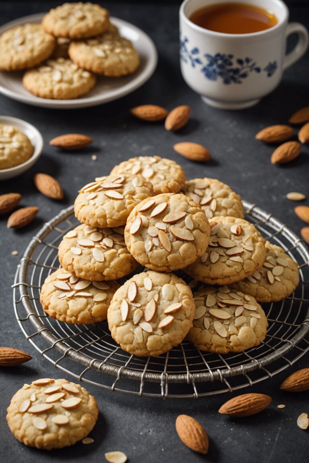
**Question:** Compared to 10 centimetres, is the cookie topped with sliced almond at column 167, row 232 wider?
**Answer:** No.

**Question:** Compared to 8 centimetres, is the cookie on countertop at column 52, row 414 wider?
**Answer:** No.

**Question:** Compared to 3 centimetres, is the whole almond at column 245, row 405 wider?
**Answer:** No.

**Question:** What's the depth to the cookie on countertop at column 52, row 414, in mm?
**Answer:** 442 millimetres.

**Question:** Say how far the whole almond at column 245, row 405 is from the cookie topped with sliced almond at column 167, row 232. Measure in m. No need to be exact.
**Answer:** 0.11 metres.

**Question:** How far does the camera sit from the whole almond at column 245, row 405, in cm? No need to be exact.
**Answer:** 45 centimetres.

